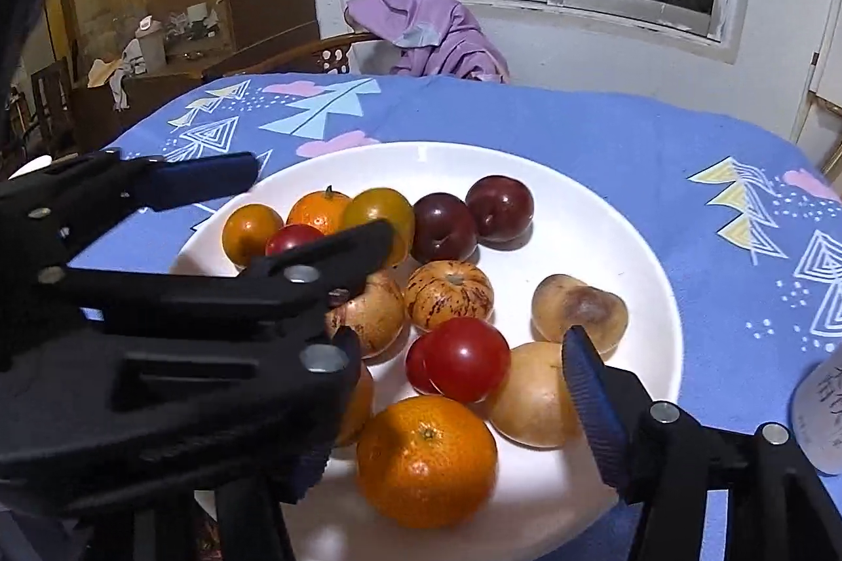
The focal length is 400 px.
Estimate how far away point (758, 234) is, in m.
0.255
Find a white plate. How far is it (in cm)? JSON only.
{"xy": [546, 498], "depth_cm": 11.8}
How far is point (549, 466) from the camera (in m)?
0.136
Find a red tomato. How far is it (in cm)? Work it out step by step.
Pixel: (466, 356)
Endpoints: (438, 326), (493, 389)
Size in the image = sqrt((493 - 438)^2 + (389 - 326)^2) = 84 px
Physical size ≈ 2.9 cm
Depth = focal length * physical size / size in the image = 400 * 2.9 / 84 = 13.8 cm
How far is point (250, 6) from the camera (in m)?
0.922
